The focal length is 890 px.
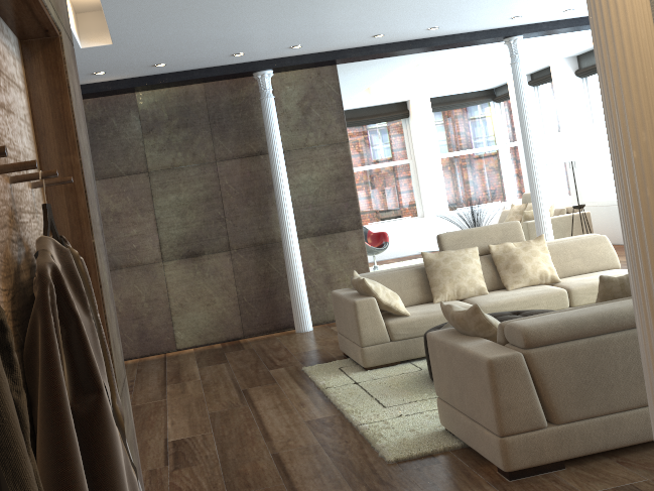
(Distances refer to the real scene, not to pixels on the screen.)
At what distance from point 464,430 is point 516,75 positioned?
640 cm

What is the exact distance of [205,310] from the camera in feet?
32.7

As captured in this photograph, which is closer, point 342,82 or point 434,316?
point 434,316

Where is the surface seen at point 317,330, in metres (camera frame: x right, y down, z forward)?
(-0.10, 0.92, 9.85)

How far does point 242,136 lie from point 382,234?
20.4 feet

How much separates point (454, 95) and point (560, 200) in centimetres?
324

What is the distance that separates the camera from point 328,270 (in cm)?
1020

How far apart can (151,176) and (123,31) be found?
9.74ft

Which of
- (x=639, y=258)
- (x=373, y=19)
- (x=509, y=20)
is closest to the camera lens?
(x=639, y=258)

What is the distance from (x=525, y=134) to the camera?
10.3 meters

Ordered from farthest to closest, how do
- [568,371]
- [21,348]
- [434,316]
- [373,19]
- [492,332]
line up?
1. [373,19]
2. [434,316]
3. [492,332]
4. [568,371]
5. [21,348]

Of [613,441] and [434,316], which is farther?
[434,316]

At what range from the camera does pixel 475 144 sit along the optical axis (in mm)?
17939

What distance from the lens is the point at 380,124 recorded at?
17.6 m

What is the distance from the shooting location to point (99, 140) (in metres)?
9.70

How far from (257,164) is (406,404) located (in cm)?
472

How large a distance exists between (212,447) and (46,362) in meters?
4.29

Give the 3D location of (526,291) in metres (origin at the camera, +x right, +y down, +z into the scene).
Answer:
(1.66, 0.38, 7.54)

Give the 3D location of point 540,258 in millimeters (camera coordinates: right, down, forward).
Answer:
(1857, 110, 7844)

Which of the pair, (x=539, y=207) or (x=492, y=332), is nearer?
(x=492, y=332)

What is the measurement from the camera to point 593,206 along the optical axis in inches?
555

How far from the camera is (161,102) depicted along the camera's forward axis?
981 cm

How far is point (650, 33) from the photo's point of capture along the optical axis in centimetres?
241
